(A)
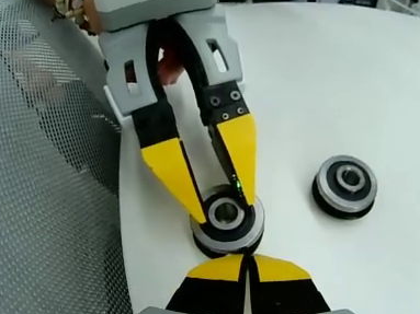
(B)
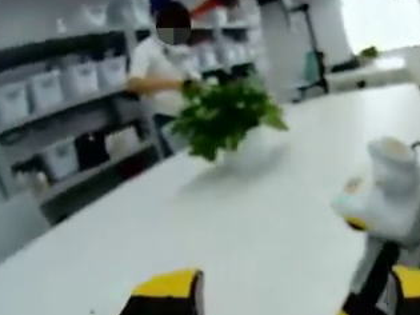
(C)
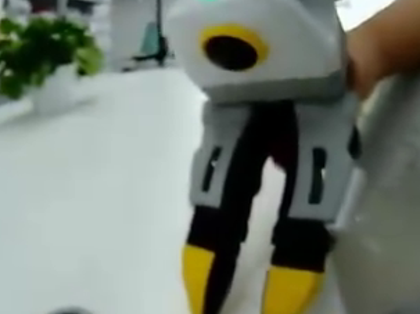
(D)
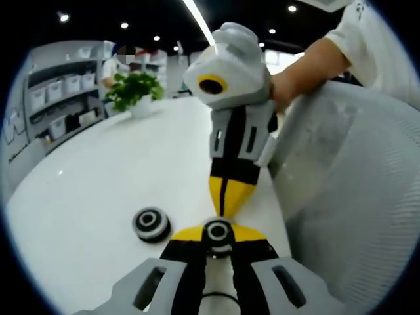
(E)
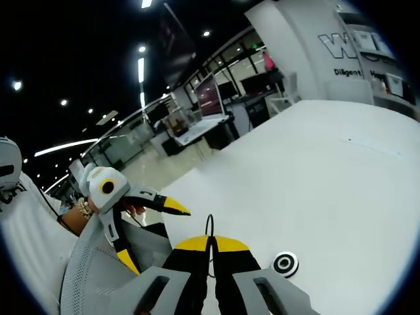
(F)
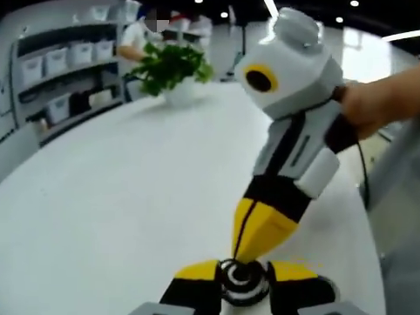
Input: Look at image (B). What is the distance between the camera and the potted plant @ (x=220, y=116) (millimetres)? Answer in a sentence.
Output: The photo places the potted plant @ (x=220, y=116) at a depth of 814mm.
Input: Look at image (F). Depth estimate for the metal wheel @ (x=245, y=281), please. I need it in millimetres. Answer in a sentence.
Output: The metal wheel @ (x=245, y=281) lies at roughly 114mm from the camera.
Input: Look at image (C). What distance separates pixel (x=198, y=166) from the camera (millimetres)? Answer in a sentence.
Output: Pixel (x=198, y=166) is at a depth of 163mm.
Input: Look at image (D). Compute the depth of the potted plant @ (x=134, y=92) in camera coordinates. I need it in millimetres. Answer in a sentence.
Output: The estimated depth of the potted plant @ (x=134, y=92) from the camera is 592mm.
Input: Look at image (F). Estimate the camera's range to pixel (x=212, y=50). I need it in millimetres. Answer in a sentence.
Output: Relative to the camera, pixel (x=212, y=50) sits at a depth of 4474mm.
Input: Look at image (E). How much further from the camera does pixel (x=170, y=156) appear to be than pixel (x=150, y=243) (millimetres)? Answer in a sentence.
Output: The front-to-back separation from pixel (x=150, y=243) back to pixel (x=170, y=156) is 3386mm.
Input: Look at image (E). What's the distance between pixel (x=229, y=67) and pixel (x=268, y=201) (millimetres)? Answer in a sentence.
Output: The estimated distance from pixel (x=268, y=201) to pixel (x=229, y=67) is 4051mm.
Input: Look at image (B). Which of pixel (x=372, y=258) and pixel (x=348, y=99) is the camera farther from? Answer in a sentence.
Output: Of pixel (x=372, y=258) and pixel (x=348, y=99), the camera is farther from pixel (x=348, y=99).
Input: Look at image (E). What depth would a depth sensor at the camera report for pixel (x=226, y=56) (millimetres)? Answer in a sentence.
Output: The distance between the camera and pixel (x=226, y=56) comes out to 2944mm.
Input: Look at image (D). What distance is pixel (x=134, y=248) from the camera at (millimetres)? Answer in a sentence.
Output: The range from the camera to pixel (x=134, y=248) is 113mm.
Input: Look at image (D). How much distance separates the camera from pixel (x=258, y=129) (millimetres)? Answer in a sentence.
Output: The camera depth at pixel (x=258, y=129) is 125mm.
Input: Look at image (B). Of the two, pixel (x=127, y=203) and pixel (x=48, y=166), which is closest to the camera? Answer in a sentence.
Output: Of pixel (x=127, y=203) and pixel (x=48, y=166), nearest the camera position is pixel (x=127, y=203).
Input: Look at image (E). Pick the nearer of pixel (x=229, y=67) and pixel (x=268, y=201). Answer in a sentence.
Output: Between pixel (x=229, y=67) and pixel (x=268, y=201), the lens is nearest to pixel (x=268, y=201).
